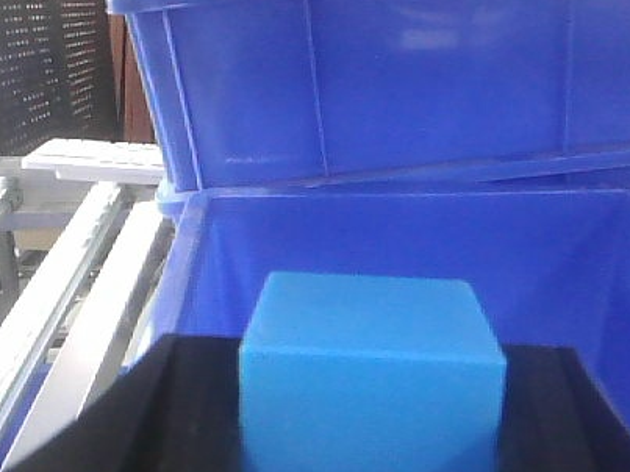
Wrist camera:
1. So how far away from us is the surface at (360, 205) in this picture, in mm?
That's 584 mm.
2. Which of the surface at (232, 160) and the surface at (138, 263) is the camera farther from?
The surface at (138, 263) is further.
3. Could you work out the distance between the surface at (138, 263) and the surface at (250, 429), in mm?
Best guess: 700 mm.
